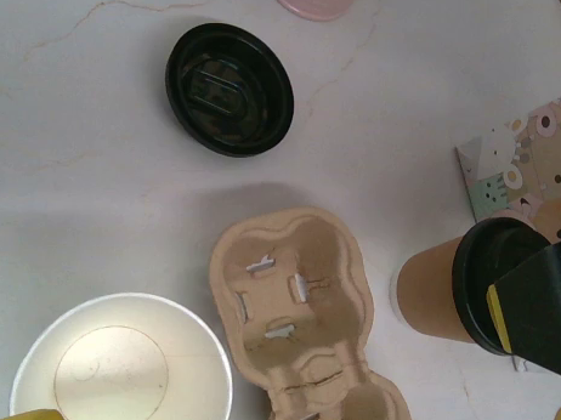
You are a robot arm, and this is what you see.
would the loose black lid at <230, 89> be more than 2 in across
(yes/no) yes
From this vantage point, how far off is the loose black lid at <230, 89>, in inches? 13 in
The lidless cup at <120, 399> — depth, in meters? 0.27 m
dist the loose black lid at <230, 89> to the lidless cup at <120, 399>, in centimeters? 21 cm
